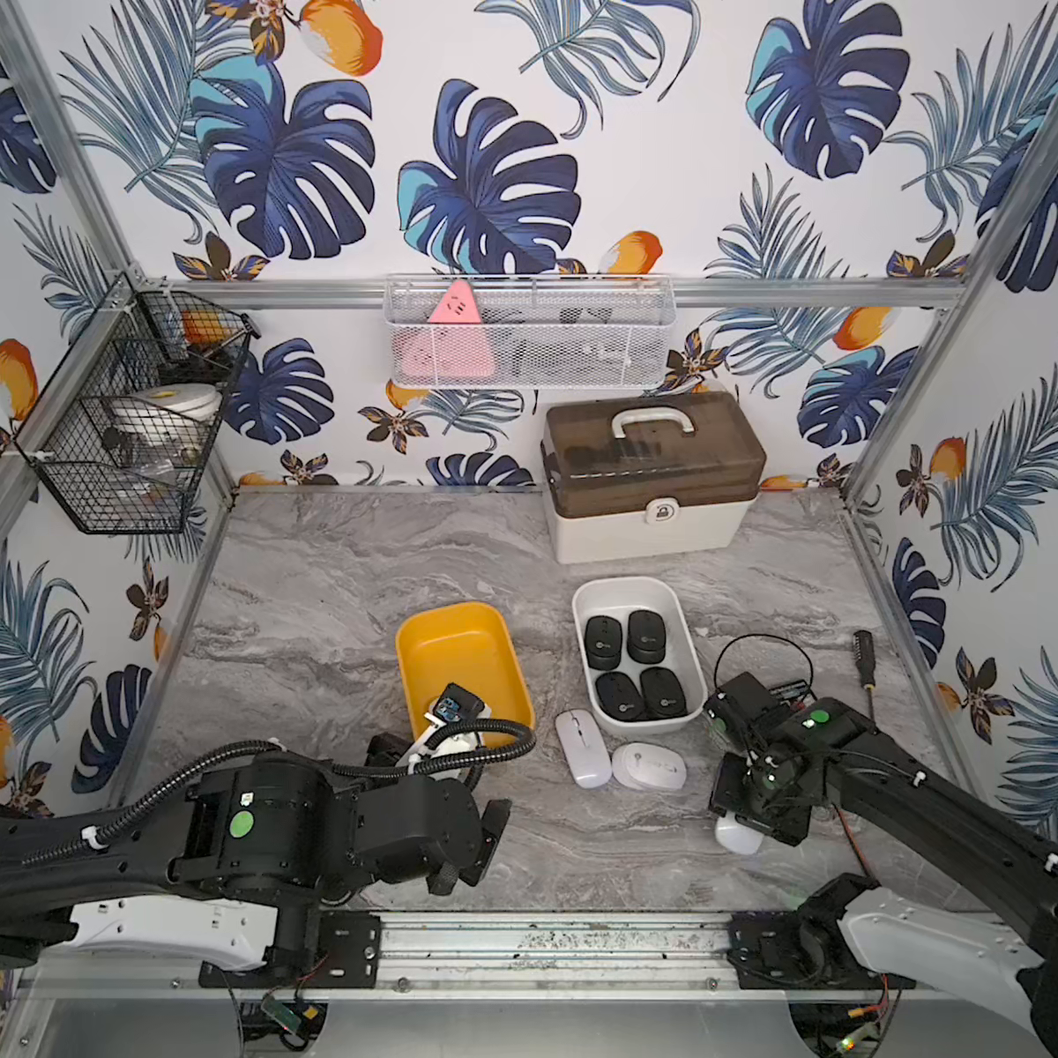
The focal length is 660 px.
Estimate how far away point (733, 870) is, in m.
0.821
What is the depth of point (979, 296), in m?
0.929
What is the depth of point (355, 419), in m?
1.156
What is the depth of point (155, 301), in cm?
93.5
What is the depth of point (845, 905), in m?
0.656
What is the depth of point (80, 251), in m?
0.864
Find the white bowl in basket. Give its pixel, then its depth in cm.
(167, 409), 81.0 cm
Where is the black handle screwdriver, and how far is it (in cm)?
(865, 639), 100.4 cm
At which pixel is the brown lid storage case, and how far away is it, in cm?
(651, 474), 95.8 cm
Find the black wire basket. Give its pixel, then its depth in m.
(126, 428), 0.820 m
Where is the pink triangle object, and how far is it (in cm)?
(449, 343), 89.1 cm
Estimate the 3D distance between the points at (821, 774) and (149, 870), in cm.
51.9
